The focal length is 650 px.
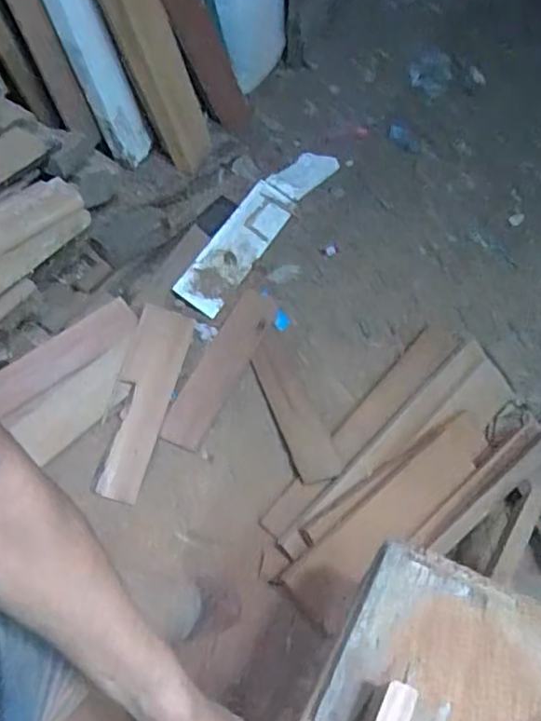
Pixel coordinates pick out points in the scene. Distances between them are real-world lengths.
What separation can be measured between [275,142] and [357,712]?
1.70 meters

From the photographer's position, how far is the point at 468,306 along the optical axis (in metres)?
1.68

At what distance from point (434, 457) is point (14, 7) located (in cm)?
135.3

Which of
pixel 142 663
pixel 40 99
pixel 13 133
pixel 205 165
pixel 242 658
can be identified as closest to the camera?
pixel 142 663

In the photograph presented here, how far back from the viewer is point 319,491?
137.6 centimetres

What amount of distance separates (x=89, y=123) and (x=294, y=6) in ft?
2.60

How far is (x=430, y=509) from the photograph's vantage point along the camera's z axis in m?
1.31

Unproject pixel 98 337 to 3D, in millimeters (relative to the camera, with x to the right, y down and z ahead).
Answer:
(-419, -55, 1552)

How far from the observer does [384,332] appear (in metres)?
1.65

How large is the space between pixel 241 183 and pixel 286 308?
50.4 centimetres

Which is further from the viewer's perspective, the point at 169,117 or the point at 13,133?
the point at 169,117

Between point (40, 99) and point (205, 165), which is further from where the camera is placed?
point (205, 165)

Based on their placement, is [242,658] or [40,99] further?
[40,99]

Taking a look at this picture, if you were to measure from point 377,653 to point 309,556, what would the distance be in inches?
23.33

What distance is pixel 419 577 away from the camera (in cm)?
73.7

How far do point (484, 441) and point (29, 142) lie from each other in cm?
117.1

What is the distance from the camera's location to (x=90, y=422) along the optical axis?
1471mm

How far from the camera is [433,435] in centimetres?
142.2

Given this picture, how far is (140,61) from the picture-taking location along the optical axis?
1.53 meters

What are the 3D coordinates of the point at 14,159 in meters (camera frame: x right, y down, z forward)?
(-0.553, -0.431, 1.375)

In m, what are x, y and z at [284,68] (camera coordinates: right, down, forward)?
(0.039, -0.948, 2.161)

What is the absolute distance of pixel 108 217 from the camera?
63.43 inches

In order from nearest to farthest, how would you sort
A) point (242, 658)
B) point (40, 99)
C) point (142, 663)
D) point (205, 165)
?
point (142, 663) → point (242, 658) → point (40, 99) → point (205, 165)
